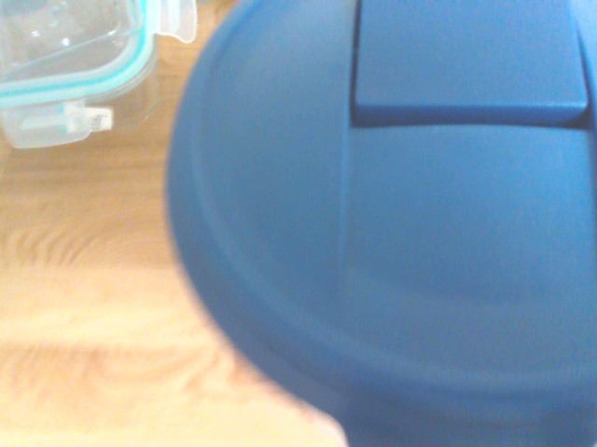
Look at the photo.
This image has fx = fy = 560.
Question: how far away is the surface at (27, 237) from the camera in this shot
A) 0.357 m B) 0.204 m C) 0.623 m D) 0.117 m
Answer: A) 0.357 m

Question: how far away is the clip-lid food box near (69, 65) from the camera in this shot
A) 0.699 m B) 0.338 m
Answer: B) 0.338 m

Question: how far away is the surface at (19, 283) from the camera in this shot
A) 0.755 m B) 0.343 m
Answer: B) 0.343 m

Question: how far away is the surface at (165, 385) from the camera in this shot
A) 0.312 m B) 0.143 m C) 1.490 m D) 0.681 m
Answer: A) 0.312 m

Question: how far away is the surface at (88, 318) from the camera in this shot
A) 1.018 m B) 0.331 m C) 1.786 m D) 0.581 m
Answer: B) 0.331 m

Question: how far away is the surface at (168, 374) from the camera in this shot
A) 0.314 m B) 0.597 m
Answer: A) 0.314 m

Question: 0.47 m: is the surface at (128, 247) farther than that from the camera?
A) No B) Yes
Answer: A) No

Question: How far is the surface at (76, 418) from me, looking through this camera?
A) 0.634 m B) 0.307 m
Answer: B) 0.307 m

